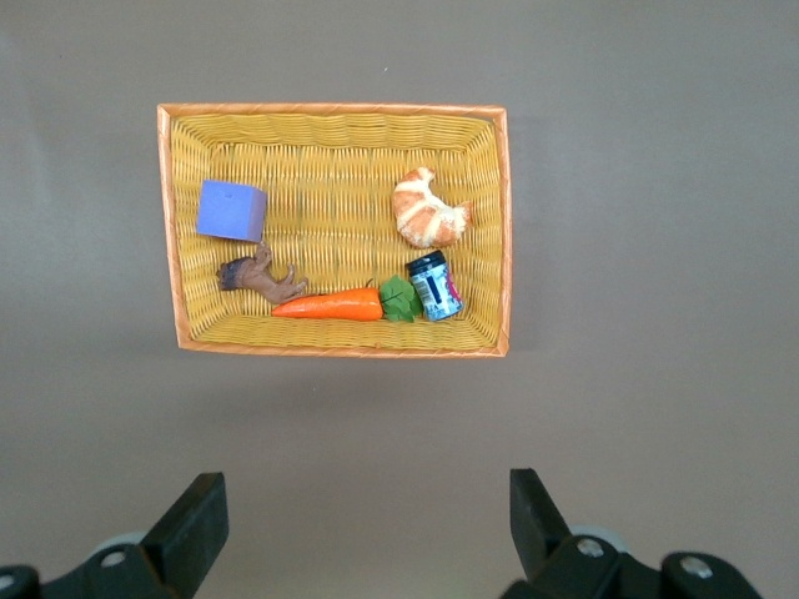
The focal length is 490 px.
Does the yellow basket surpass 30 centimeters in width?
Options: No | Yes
Yes
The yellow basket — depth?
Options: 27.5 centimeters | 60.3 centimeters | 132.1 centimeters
60.3 centimeters
